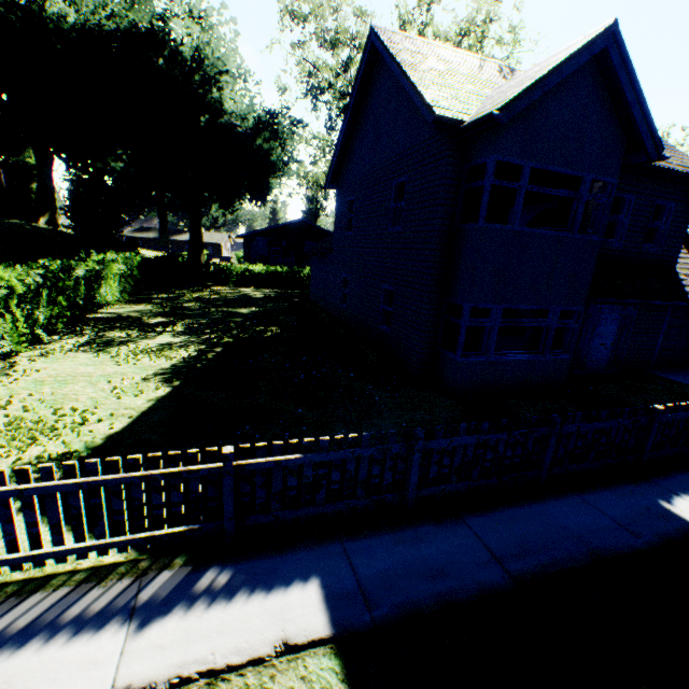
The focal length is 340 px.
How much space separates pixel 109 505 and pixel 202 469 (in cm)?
195

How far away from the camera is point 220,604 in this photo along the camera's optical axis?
11.3ft

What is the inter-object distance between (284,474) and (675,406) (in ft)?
24.3

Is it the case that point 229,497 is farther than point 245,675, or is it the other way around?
point 229,497

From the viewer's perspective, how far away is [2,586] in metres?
3.45

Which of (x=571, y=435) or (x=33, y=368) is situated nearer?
(x=571, y=435)

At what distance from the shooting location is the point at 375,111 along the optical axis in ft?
43.4

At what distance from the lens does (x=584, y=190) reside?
912 cm

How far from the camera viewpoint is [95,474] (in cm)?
363

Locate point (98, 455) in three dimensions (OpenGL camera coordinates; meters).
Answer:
(-4.09, -1.85, -5.72)

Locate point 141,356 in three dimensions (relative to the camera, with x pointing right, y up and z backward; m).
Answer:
(-6.29, -0.38, -10.67)

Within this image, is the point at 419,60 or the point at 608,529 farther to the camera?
the point at 419,60

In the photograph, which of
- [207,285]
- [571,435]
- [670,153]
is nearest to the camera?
[571,435]

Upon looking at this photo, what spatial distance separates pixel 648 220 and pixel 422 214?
8.17 m

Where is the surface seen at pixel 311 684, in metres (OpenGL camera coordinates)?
(-0.27, -2.83, -2.87)

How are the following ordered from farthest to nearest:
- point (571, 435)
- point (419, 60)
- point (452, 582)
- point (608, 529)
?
point (419, 60) → point (571, 435) → point (608, 529) → point (452, 582)

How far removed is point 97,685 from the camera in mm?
2760

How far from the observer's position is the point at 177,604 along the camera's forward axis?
3.42 metres

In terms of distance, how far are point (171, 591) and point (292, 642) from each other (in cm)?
136

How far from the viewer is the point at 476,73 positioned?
11.8m

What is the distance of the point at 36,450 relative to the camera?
227 inches

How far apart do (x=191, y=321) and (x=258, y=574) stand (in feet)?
46.0

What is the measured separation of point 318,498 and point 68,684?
8.84 feet
